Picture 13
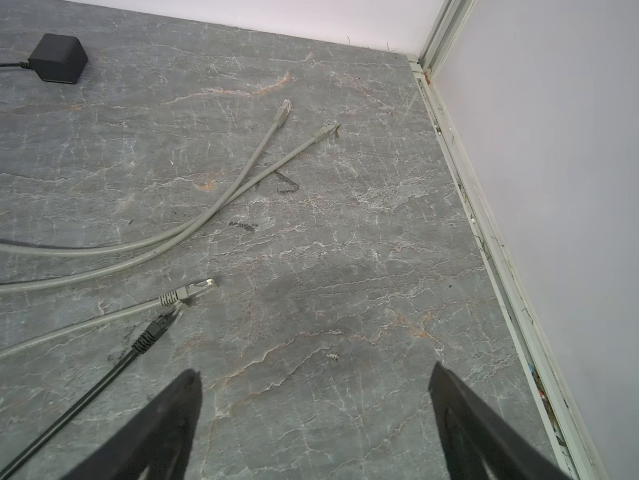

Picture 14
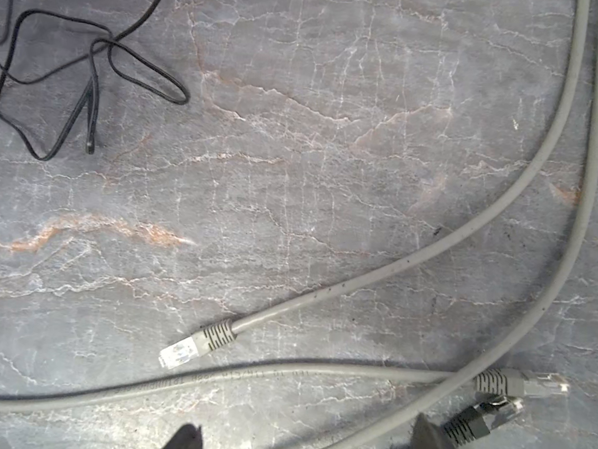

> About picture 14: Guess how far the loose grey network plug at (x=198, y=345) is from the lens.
0.193 metres
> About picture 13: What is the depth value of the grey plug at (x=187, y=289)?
0.223 metres
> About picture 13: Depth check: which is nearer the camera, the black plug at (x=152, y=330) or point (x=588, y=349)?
the black plug at (x=152, y=330)
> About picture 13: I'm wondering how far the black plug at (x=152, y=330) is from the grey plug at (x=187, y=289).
0.036 metres
